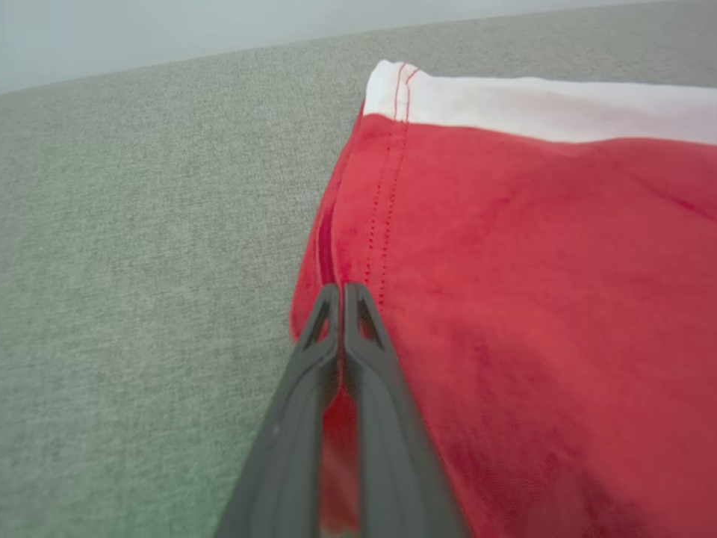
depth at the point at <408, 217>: 0.134 m
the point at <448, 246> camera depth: 0.126 m
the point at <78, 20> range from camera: 0.287 m
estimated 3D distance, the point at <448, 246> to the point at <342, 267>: 0.037 m
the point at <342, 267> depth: 0.120 m
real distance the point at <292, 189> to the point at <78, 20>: 0.315 m
